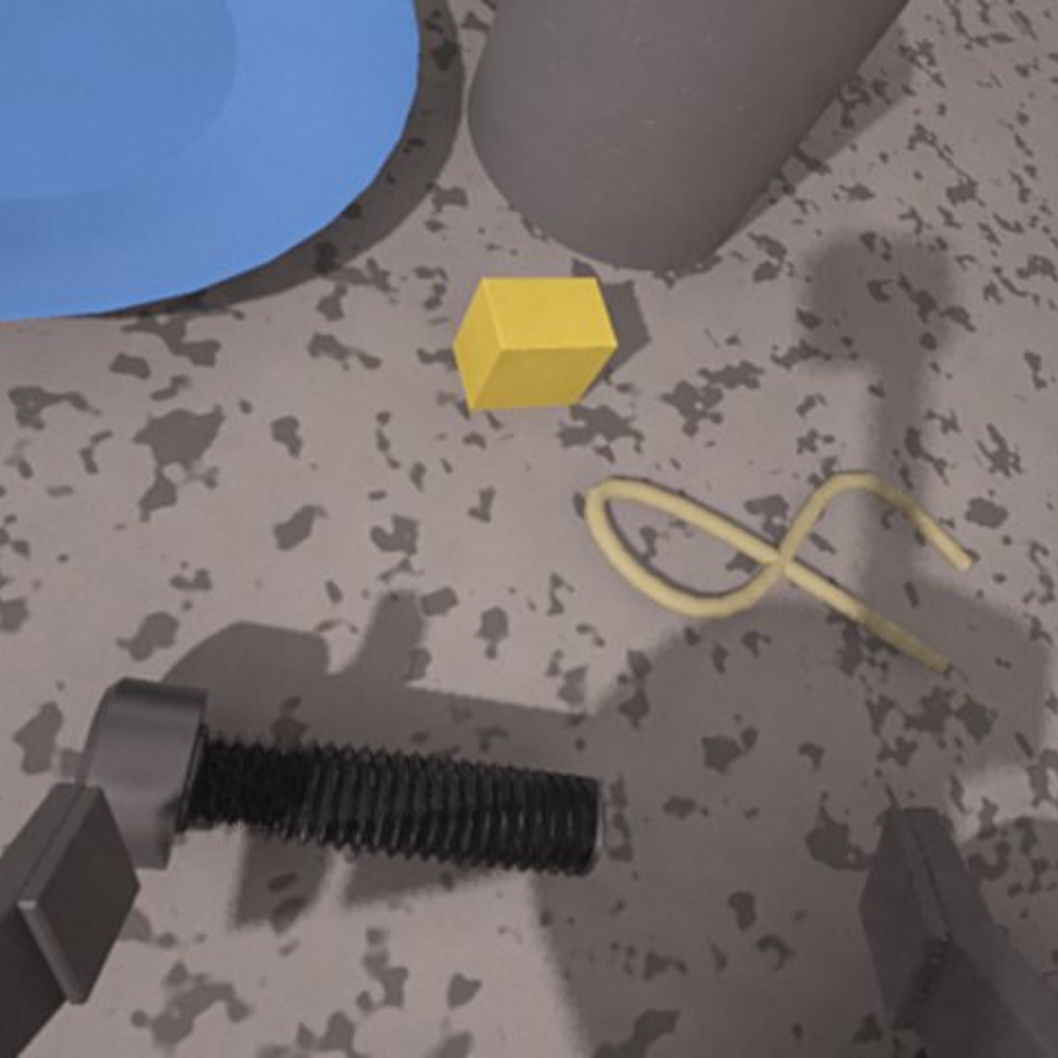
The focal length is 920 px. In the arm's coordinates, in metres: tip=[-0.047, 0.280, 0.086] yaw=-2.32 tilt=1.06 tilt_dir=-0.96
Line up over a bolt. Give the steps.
Bolt: at (327, 792)
Where the gripper would land, going straight down: (388, 881)
Offset right in the picture ≈ -0.017 m
Offset up in the picture ≈ 0.013 m
Picture right, in the arm's axes = (cos(yaw), sin(yaw)) = (cos(-2.32), sin(-2.32)) = (-0.681, -0.732)
Picture up, in the arm's axes = (-sin(yaw), cos(yaw)) = (0.732, -0.681)
Move = offset right * picture right + offset up * picture up = -0.017 * (-0.681, -0.732) + 0.013 * (0.732, -0.681) = (0.021, 0.004) m
Target = tip + move = (-0.047, 0.280) + (0.021, 0.004) = (-0.026, 0.284) m
Length of the move = sqrt(0.021^2 + 0.004^2) = 0.021 m
Lined up already (within 0.02 m)? 0.021 >= 0.02, so no
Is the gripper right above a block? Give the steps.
Block: at (532, 342)
Where the gripper would land, going straight down: (388, 881)
Offset right in the picture ≈ 0.014 m
Offset up in the picture ≈ 0.114 m
Picture right, in the arm's axes = (cos(yaw), sin(yaw)) = (cos(-2.32), sin(-2.32)) = (-0.681, -0.732)
Picture up, in the arm's axes = (-sin(yaw), cos(yaw)) = (0.732, -0.681)
Move = offset right * picture right + offset up * picture up = 0.014 * (-0.681, -0.732) + 0.114 * (0.732, -0.681) = (0.074, -0.088) m
Target = tip + move = (-0.047, 0.280) + (0.074, -0.088) = (0.027, 0.192) m
Length of the move = sqrt(0.074^2 + (-0.088)^2) = 0.115 m
Lined up (within 0.02 m)? 0.115 >= 0.02, so no
